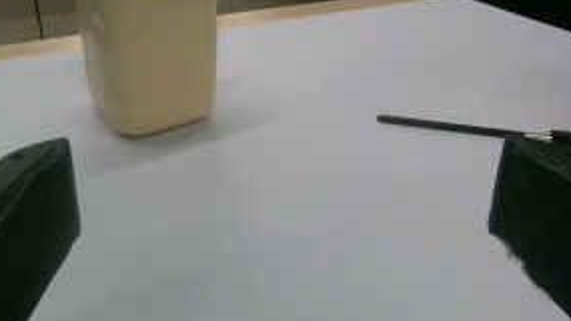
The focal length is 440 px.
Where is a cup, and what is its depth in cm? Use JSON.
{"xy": [147, 43], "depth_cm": 27.8}
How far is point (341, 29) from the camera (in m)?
0.537
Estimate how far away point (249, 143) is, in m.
0.321
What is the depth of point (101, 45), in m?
0.280
